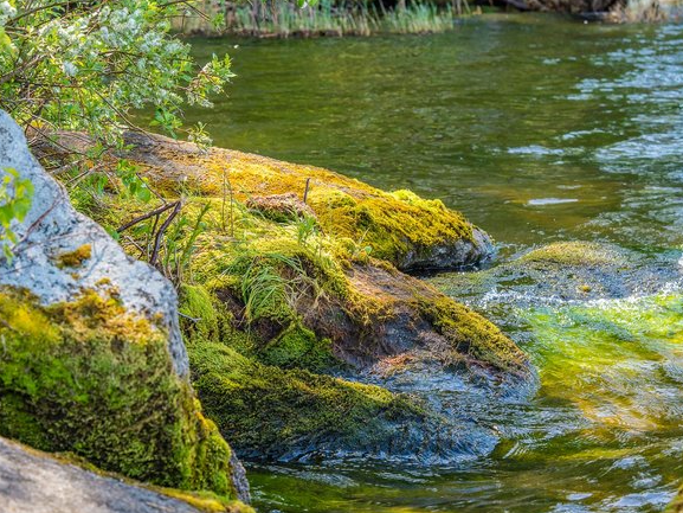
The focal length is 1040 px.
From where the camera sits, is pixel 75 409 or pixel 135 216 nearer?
pixel 75 409

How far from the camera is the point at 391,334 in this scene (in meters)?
6.06

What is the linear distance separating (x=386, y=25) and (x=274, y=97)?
11672 millimetres

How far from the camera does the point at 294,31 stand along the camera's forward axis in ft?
85.5

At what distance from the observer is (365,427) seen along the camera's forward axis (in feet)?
16.8

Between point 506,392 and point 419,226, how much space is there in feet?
8.72

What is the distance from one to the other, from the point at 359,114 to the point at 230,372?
11.2 meters

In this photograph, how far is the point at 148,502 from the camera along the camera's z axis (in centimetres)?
323

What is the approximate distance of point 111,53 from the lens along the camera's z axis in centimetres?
599

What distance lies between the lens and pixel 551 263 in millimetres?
8416

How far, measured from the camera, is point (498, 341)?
20.8 feet

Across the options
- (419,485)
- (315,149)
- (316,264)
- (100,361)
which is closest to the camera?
(100,361)

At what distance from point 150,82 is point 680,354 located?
3.76m

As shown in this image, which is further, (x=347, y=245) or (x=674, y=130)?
(x=674, y=130)

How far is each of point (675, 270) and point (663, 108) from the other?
8.34 meters

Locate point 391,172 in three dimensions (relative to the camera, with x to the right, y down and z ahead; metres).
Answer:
(0.59, -0.99, 12.27)

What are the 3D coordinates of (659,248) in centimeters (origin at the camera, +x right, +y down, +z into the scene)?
(280, -7, 916)

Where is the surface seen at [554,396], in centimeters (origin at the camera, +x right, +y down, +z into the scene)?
(123, 81, 603)

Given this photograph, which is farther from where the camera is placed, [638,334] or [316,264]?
[638,334]

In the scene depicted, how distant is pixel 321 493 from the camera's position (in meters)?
4.68

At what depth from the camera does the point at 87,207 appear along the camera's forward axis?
604 cm

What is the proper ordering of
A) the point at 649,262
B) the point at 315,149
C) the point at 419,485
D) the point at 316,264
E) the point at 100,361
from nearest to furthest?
the point at 100,361 → the point at 419,485 → the point at 316,264 → the point at 649,262 → the point at 315,149

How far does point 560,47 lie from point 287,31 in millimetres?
6743
